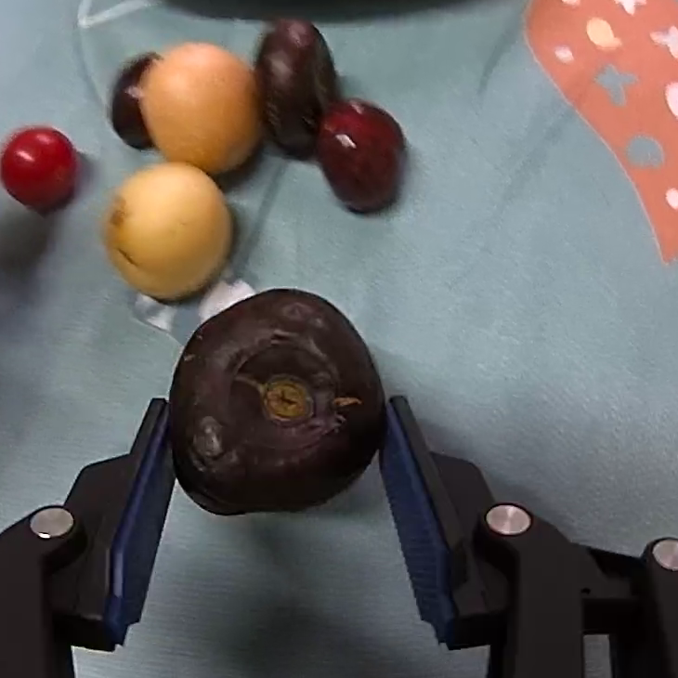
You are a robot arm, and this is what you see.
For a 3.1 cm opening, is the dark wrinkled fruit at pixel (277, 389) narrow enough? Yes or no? no
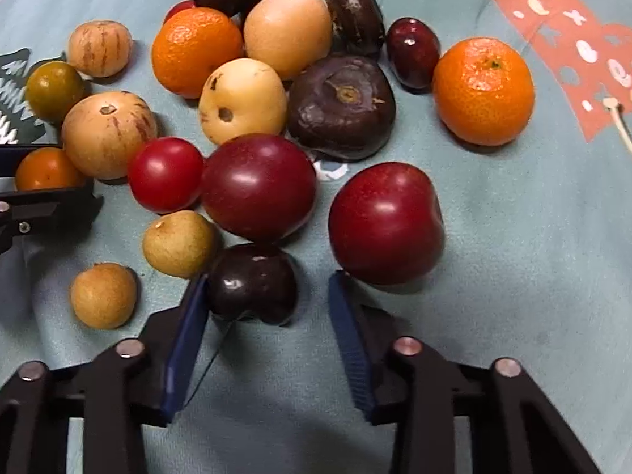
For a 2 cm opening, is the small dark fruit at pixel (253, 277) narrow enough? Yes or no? no
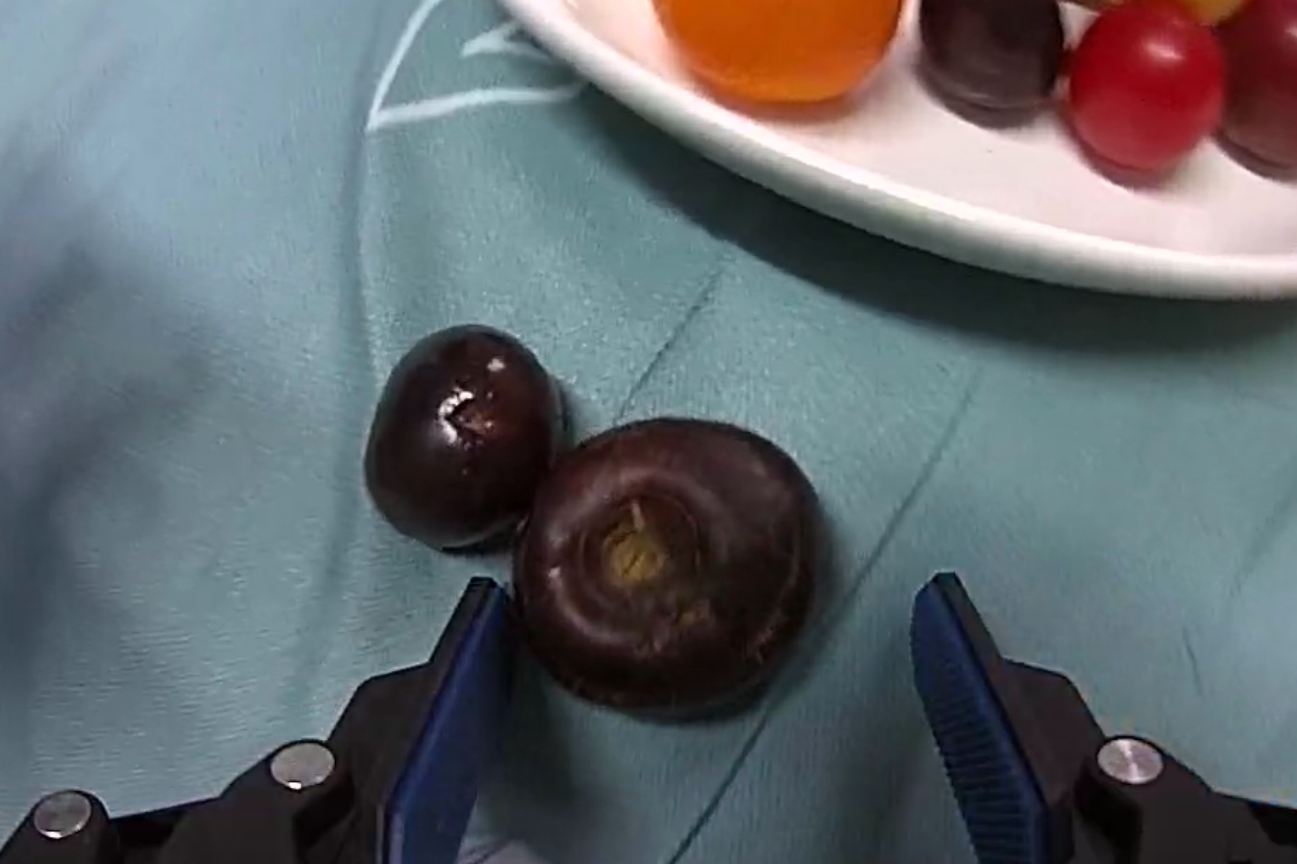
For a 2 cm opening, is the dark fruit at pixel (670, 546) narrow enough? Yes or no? no
